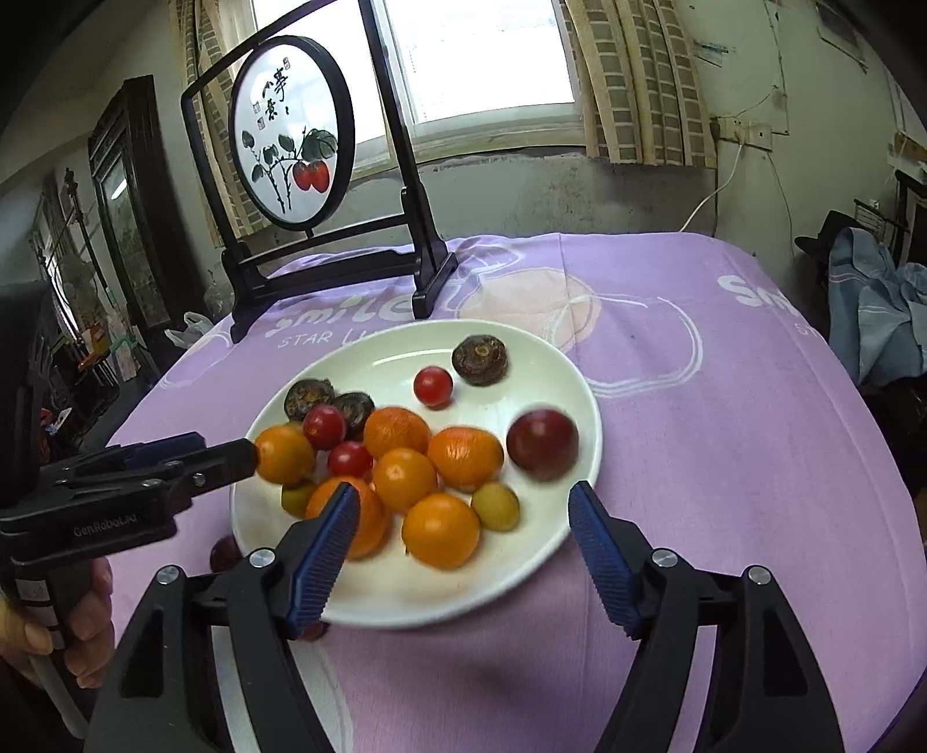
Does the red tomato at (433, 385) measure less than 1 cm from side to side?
no
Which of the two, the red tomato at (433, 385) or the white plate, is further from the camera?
the red tomato
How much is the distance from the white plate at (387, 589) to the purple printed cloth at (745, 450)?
roughly 23.5 cm
